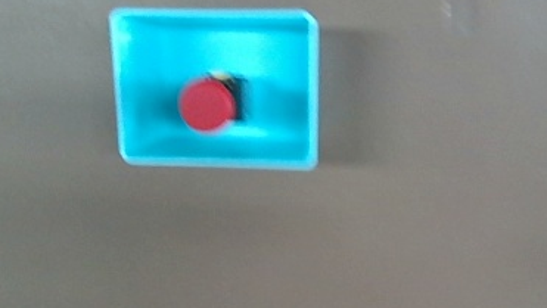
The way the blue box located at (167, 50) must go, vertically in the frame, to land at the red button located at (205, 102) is down.
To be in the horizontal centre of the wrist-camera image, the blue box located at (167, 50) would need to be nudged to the right.
